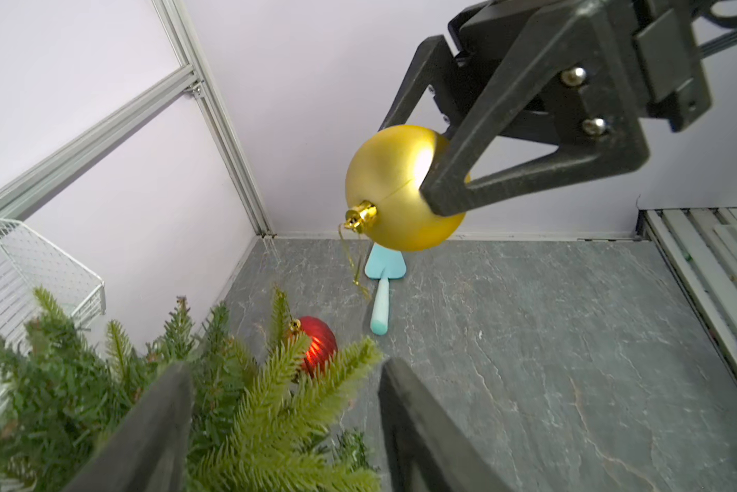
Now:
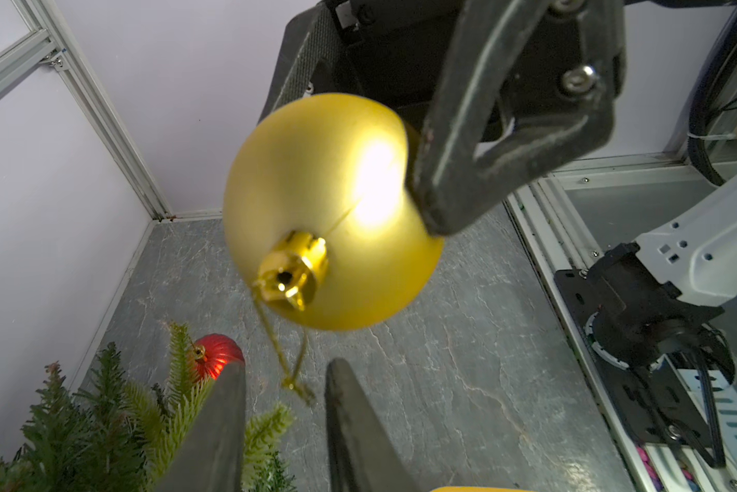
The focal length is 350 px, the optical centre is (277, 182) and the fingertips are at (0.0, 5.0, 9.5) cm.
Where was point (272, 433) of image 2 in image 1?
[357, 366]
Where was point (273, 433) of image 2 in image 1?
[358, 367]
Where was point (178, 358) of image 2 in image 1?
[276, 322]
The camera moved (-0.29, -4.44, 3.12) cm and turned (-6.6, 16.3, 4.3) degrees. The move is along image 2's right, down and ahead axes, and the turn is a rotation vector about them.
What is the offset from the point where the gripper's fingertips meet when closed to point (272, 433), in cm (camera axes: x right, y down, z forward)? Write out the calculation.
Match in image 1: (357, 366)
Lens distortion: small
Corrected for the turn = (357, 366) rotated by (6.6, -16.3, -4.3) degrees = (266, 311)
Parallax in y = 311 - 433 = -122 px
Pixels from centre = 311 - 182 = 129 px
Depth = (focal length * move down - pixels from centre * move ahead) / parallax = (350 * (-4.44) - 129 * 3.12) / (-122) = (-1554 - 402.48) / (-122) = -1956.48 / (-122) = 16.0 cm
Right of the camera ~ -0.3 cm
Down from the camera ~ 10.7 cm
From the fingertips = (right, down, depth) - fingertips = (-0.3, 10.7, 16.0) - (0.0, 5.0, 9.5) = (-0.3, 5.7, 6.5) cm
Would the fingertips close on that exact spot? no
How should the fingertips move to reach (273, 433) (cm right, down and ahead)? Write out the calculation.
Match in image 1: (358, 367)
Lens distortion: small
Corrected for the turn = (358, 367) rotated by (6.6, -16.3, -4.3) degrees = (267, 311)
Parallax in y = 311 - 433 = -122 px
Pixels from centre = 311 - 182 = 129 px
Depth = (focal length * move down - pixels from centre * move ahead) / parallax = (350 * (-4.44) - 129 * 3.12) / (-122) = (-1554 - 402.48) / (-122) = -1956.48 / (-122) = 16.0 cm
Right of the camera ~ -0.2 cm
Down from the camera ~ 10.8 cm
From the fingertips = (right, down, depth) - fingertips = (-0.2, 10.8, 16.0) - (0.0, 5.0, 9.5) = (-0.2, 5.8, 6.5) cm
Would the fingertips close on that exact spot? no
